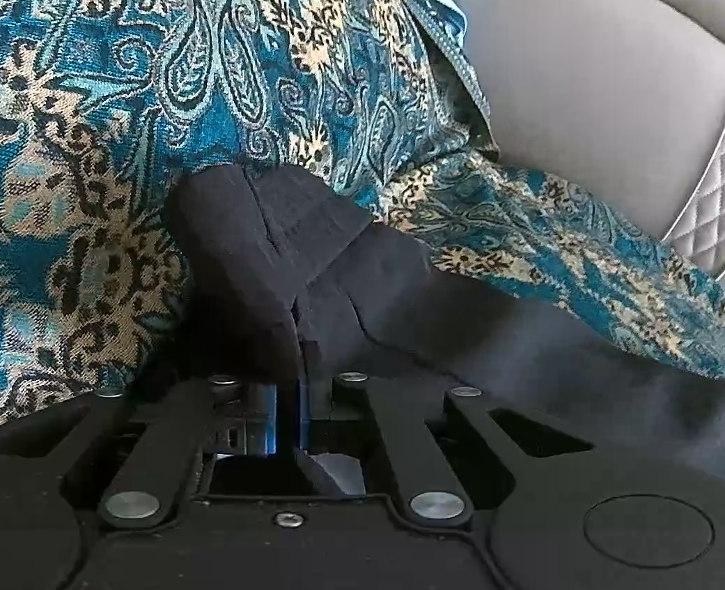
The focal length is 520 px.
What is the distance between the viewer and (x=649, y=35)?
1.328 feet

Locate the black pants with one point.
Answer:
[603, 367]

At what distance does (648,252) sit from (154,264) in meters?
0.451

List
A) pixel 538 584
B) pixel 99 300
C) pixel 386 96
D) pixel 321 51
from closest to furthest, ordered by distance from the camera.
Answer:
pixel 538 584 → pixel 99 300 → pixel 321 51 → pixel 386 96

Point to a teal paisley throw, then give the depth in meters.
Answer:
[11, 102], 0.124 meters

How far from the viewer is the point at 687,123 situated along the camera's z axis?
0.410 metres

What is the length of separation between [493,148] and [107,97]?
0.392m

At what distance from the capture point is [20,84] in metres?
0.126

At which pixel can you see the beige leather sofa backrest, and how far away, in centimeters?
[638,82], 41.8 centimeters

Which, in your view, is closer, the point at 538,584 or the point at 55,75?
the point at 538,584

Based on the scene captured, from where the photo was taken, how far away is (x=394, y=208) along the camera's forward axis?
1.121ft

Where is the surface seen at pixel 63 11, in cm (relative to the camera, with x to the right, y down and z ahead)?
(-10.3, -9.8, 14.0)

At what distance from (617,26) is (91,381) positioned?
0.514 meters

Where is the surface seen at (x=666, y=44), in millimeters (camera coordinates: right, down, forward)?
(308, -227, 401)

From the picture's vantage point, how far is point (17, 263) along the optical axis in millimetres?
129

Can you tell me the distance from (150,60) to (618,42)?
43.9 cm

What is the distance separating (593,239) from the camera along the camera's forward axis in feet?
1.391

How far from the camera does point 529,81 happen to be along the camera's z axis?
45.4 cm

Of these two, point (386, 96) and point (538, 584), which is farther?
point (386, 96)

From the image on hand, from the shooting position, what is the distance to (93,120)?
5.92 inches
